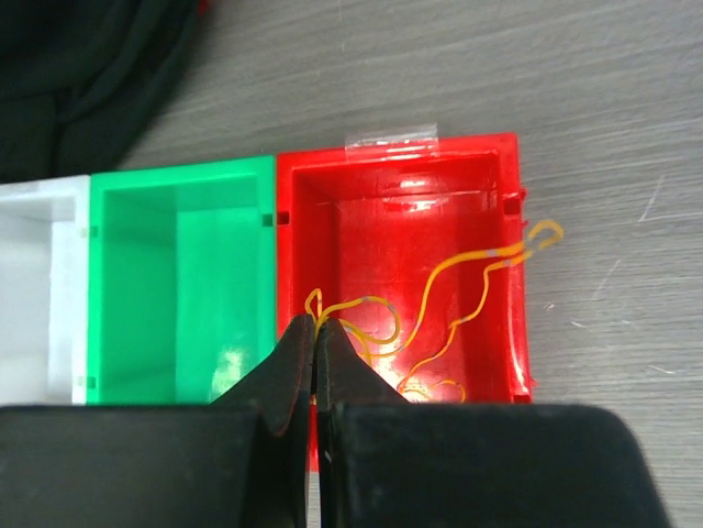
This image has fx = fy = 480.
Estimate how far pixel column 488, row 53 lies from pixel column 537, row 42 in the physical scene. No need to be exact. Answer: Roughly 0.03 meters.
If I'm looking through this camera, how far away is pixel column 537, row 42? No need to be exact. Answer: Roughly 0.30 meters.
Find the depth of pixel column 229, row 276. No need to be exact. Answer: Roughly 0.33 meters.
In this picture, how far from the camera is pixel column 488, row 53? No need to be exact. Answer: Roughly 0.30 meters.
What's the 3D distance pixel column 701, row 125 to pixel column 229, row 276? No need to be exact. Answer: Roughly 0.30 meters.
